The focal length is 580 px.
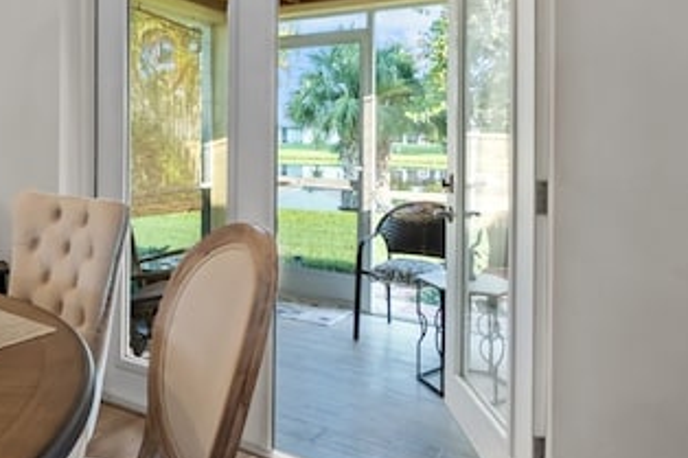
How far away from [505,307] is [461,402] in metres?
0.56

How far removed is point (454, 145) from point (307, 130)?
2.29 metres

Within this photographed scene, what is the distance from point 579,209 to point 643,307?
0.28m

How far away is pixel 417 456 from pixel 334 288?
7.89 ft

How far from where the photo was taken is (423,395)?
123 inches

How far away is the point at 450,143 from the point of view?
2.64 m

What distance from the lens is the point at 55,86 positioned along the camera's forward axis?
2.47 metres

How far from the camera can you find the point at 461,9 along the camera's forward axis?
249 cm

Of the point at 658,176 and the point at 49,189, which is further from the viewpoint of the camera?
the point at 49,189

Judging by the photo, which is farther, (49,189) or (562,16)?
(49,189)

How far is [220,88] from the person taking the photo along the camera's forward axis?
92.4 inches

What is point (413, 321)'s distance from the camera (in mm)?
4505

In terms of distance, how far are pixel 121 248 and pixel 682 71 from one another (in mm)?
1535

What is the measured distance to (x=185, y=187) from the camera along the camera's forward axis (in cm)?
252

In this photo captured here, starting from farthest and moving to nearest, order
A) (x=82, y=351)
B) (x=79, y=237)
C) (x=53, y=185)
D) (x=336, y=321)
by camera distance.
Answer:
(x=336, y=321)
(x=53, y=185)
(x=79, y=237)
(x=82, y=351)

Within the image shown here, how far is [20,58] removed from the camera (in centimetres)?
253

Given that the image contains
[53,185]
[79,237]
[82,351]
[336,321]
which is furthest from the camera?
[336,321]

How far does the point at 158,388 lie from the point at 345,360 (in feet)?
7.90

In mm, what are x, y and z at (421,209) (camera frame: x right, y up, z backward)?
(467, 161, -4067)

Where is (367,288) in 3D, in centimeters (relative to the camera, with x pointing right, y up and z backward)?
(12, -41, -469)

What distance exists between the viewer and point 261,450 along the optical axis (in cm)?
239

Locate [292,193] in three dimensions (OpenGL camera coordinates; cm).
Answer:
(-45, 31, -485)
